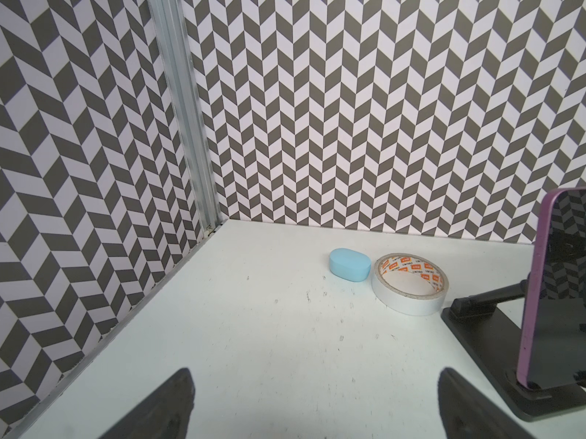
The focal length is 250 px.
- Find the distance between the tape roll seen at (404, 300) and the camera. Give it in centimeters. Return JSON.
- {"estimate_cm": 28.2}
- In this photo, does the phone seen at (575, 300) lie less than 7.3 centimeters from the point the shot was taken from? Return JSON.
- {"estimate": false}
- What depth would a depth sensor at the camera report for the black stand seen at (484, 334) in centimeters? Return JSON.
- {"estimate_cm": 24.7}
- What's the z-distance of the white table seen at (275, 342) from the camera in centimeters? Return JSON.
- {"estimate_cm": 26.0}
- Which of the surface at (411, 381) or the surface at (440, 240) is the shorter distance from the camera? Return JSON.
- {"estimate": "surface at (411, 381)"}
